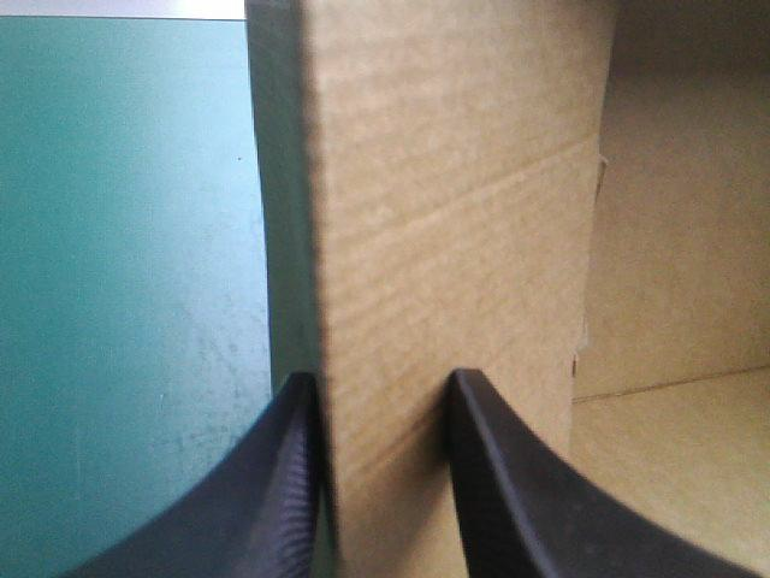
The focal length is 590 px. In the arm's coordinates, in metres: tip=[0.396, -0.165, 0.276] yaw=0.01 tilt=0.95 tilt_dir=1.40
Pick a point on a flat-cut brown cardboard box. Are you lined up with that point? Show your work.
Flat-cut brown cardboard box: pixel (463, 165)
Where the gripper would land, going straight down: (387, 415)
Offset right in the picture ≈ 0.005 m
Offset up in the picture ≈ 0.034 m
Picture right, in the arm's axes = (cos(yaw), sin(yaw)) = (cos(0.01), sin(0.01)) = (1.000, 0.010)
Picture up, in the arm's axes = (-sin(yaw), cos(yaw)) = (-0.010, 1.000)
Move = offset right · picture right + offset up · picture up = 0.005 · (1.000, 0.010) + 0.034 · (-0.010, 1.000) = (0.005, 0.034) m
Goal = tip + move = (0.396, -0.165) + (0.005, 0.034) = (0.401, -0.131) m
Distance to move = √(0.005² + 0.034²) = 0.034 m
Lined up (within 0.02 m)? 0.034 ≥ 0.02, so no
